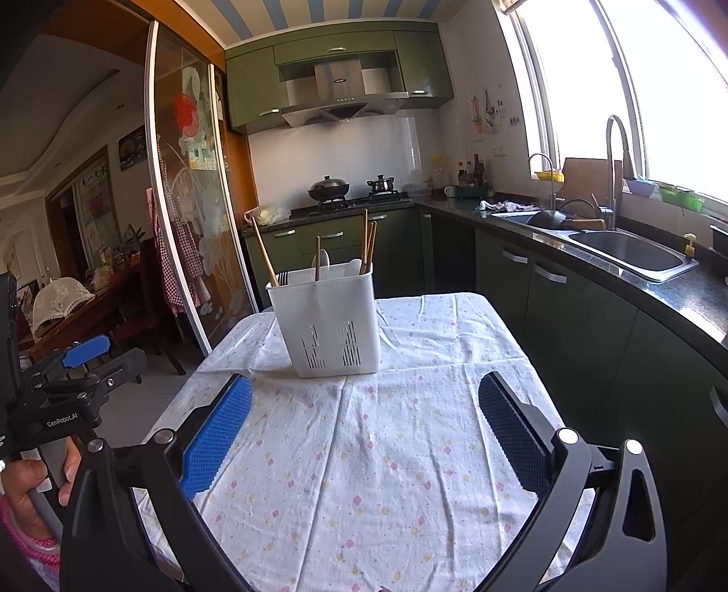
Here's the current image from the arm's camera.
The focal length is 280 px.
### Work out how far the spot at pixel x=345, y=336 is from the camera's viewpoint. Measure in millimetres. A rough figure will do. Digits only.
391

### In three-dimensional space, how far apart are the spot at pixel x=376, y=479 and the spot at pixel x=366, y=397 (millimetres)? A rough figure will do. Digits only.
131

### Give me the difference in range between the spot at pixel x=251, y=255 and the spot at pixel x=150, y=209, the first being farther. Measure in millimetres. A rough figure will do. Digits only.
757

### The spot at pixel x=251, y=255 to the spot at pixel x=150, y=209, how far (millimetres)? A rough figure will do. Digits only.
868

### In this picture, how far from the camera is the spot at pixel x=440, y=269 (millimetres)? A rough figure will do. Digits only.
1708

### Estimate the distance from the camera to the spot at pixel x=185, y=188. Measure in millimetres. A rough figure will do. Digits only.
1179

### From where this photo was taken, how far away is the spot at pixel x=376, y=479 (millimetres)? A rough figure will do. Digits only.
252

